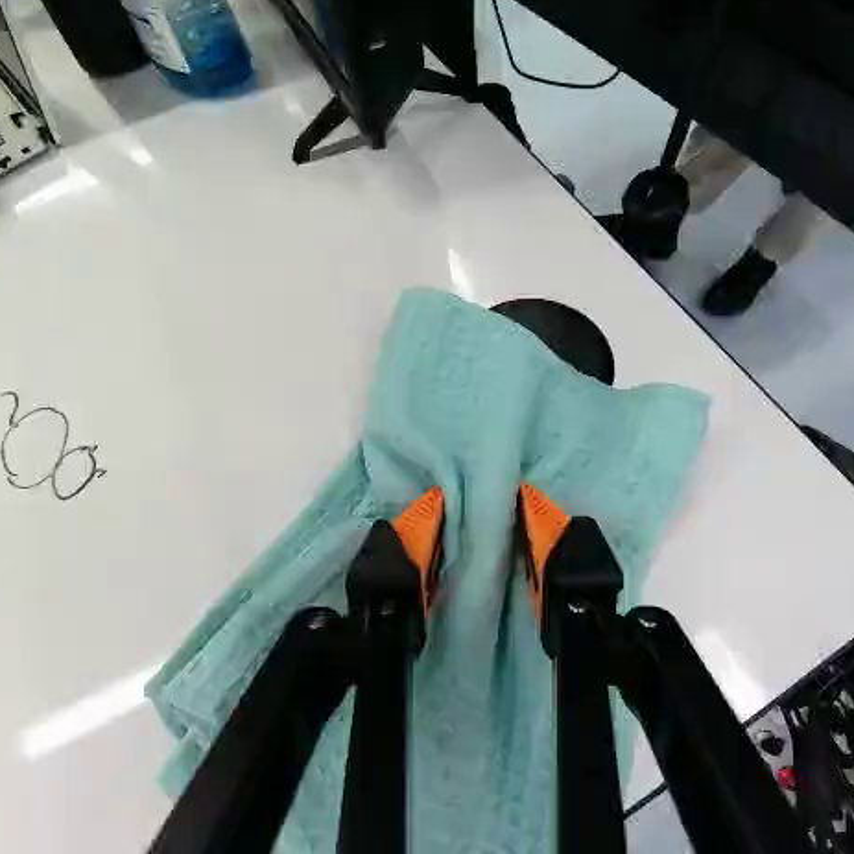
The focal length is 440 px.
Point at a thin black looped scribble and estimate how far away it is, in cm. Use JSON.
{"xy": [54, 452], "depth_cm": 23.0}
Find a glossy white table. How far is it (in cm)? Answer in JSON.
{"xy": [224, 356], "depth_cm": 25.4}
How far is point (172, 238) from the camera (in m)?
0.297
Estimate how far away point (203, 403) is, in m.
0.241
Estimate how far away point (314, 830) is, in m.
0.155
